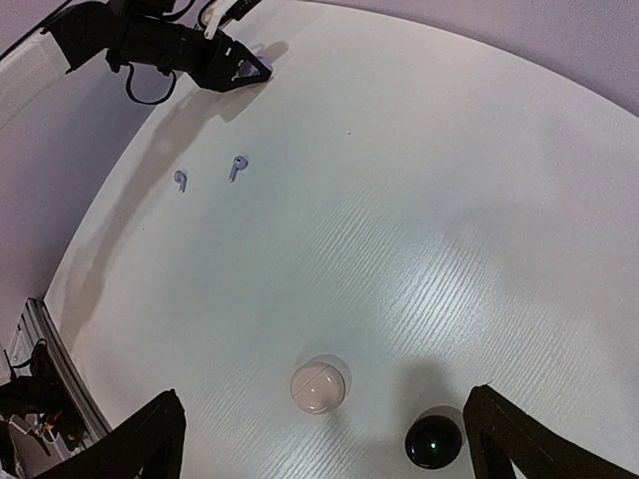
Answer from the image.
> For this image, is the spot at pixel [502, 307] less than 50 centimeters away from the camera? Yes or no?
Yes
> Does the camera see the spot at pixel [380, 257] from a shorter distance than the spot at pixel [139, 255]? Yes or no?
Yes
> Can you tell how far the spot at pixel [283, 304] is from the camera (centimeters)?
Maybe 33.3 centimeters.
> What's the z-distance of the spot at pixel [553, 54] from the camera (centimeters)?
Estimated at 29.6 centimeters.
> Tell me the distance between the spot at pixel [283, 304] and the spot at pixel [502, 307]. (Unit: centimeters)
I'd say 20.8 centimeters.
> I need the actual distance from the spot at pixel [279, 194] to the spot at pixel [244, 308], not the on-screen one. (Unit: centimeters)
13.0 centimeters
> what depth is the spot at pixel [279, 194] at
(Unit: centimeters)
Roughly 37.2 centimeters from the viewpoint.
